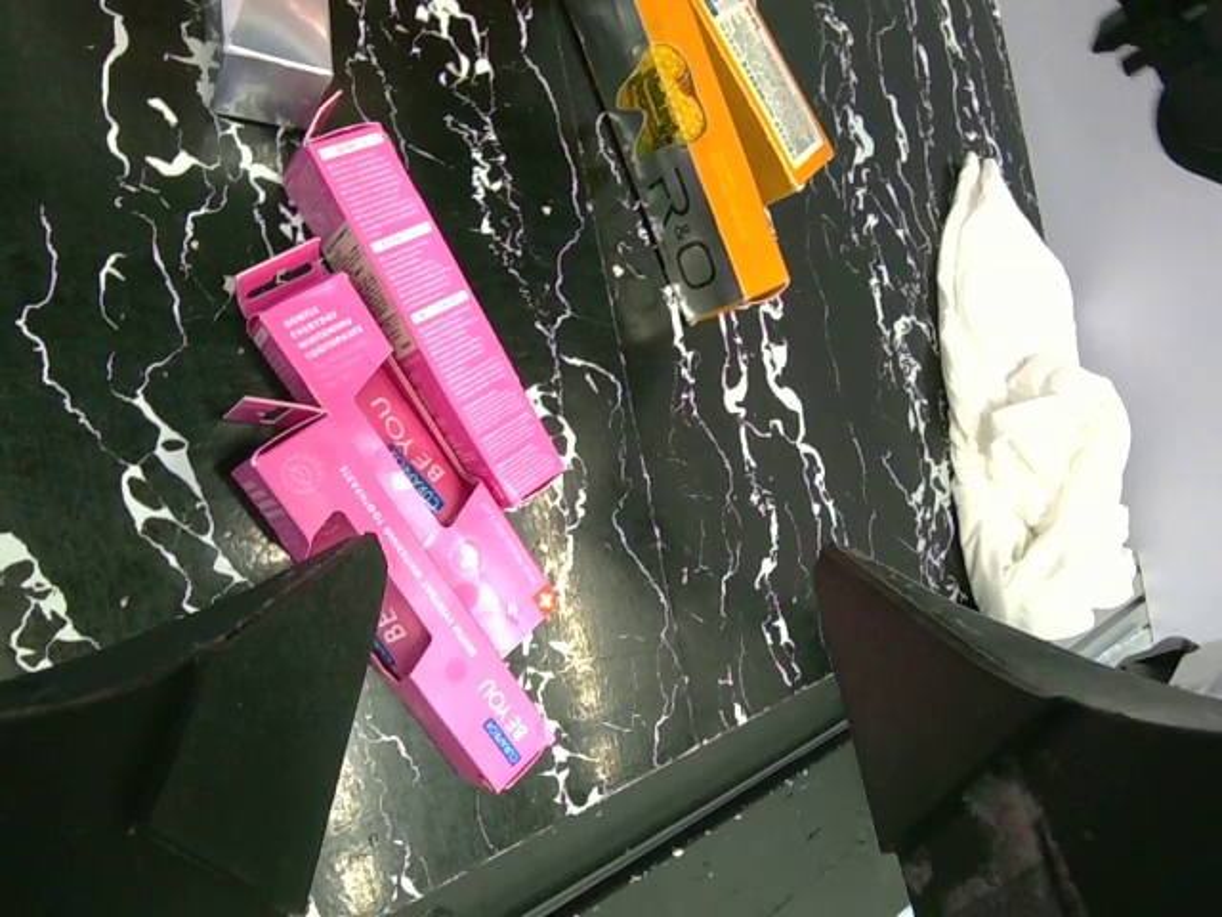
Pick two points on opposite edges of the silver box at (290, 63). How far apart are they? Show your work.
Real span ≈ 3.7 cm
Endpoints: (220, 63), (331, 63)
Apparent span = 331 - 220 = 111 px
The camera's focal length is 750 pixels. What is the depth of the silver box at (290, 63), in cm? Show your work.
Distance from the camera = focal length · real span / apparent span = 750 · 3.7 / 111 = 25.0 cm
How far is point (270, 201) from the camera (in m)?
0.30
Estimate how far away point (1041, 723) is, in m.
0.07
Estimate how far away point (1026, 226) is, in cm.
63.9
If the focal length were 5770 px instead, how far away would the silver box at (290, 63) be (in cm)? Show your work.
Distance from the camera = focal length · real span / apparent span = 5770 · 3.7 / 111 = 192.3 cm
